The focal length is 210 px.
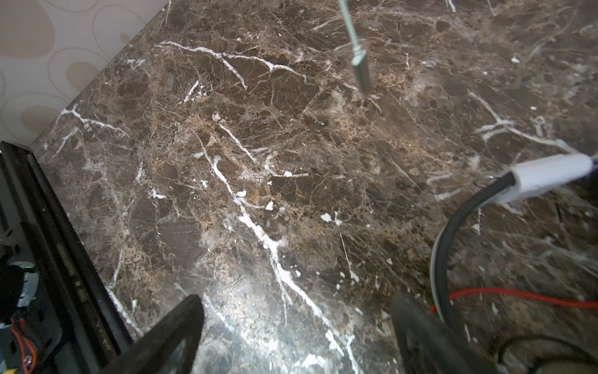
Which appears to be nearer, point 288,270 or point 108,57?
point 288,270

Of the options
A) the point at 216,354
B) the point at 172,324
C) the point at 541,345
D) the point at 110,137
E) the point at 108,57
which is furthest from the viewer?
the point at 108,57

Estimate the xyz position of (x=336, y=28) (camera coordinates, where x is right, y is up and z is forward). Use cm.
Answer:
(5.3, 20.3, 29.3)

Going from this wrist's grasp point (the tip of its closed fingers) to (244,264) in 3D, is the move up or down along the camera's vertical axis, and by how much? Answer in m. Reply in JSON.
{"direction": "down", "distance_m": 0.027}

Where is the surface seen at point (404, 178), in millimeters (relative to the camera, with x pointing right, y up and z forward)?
(105, 5, 208)

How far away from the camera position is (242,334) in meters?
0.197

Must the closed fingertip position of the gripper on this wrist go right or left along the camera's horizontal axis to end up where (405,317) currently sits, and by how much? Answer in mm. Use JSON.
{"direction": "right", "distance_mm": 42}

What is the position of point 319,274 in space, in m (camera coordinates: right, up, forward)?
(0.019, -0.080, 0.198)

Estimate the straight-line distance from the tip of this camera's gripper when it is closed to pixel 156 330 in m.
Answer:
0.053

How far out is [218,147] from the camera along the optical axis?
0.896ft

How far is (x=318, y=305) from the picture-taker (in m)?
0.190

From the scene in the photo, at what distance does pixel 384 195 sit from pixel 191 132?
26.1 cm

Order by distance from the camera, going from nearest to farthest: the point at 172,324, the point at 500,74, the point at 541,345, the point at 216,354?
the point at 172,324 → the point at 541,345 → the point at 216,354 → the point at 500,74

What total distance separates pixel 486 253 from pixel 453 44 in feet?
0.716

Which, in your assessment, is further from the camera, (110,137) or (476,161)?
(110,137)

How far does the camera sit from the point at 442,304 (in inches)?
5.57

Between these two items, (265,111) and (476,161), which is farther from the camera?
(265,111)

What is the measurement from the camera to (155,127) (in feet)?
1.025

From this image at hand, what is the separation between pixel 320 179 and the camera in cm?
22.8

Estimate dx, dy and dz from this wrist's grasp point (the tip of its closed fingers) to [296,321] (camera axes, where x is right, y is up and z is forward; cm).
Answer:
(-0.1, -6.6, 9.5)

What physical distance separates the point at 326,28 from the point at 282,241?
28.0cm

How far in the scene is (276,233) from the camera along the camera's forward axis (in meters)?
0.219

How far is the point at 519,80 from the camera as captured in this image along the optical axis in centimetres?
21.3

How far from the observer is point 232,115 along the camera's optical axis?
285 millimetres

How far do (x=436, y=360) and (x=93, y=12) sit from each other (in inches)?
25.69

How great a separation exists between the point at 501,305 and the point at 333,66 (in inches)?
10.98

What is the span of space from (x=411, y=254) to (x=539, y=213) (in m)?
0.107
